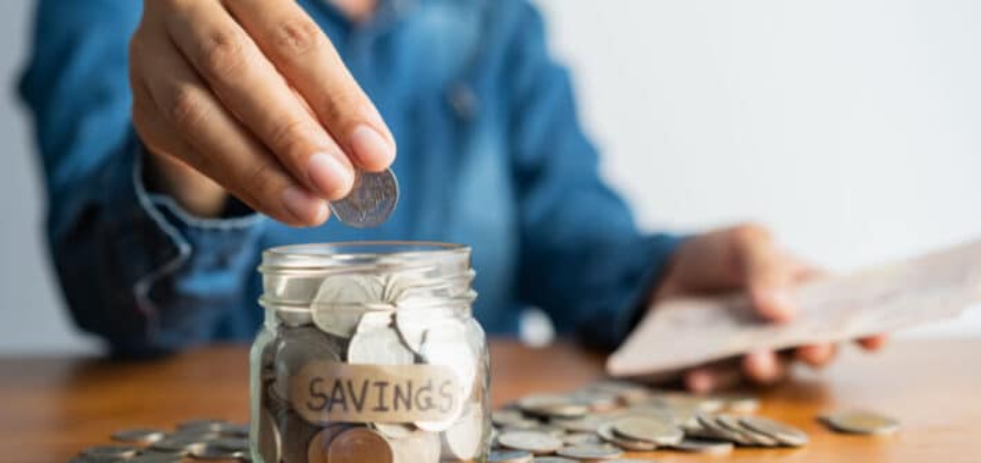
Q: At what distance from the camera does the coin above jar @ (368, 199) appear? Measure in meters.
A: 0.483 m
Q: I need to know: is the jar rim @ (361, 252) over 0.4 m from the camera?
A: yes
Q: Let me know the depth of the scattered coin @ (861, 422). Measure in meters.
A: 0.567 m
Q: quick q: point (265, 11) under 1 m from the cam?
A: yes
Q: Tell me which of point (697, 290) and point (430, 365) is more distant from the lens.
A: point (697, 290)
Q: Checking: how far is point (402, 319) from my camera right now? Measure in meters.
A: 0.459 m
